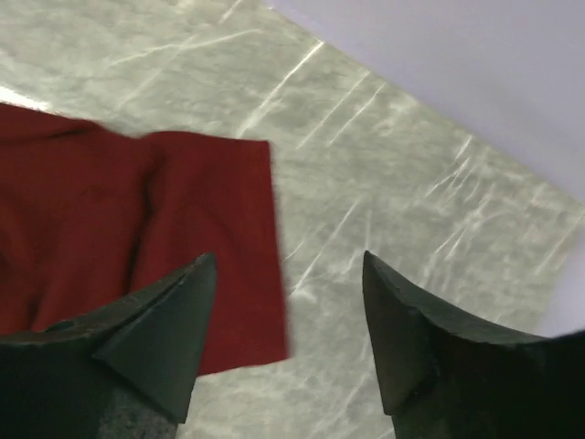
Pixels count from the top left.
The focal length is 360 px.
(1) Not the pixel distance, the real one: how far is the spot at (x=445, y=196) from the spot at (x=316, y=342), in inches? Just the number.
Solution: 7.0
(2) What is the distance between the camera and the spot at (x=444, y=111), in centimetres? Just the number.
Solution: 32.1
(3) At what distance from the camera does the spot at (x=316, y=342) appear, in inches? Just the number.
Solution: 12.3
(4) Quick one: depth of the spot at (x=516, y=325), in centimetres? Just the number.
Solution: 36.4
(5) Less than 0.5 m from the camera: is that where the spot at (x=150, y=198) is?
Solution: Yes.
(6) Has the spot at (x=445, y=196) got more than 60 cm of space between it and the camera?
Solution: No.
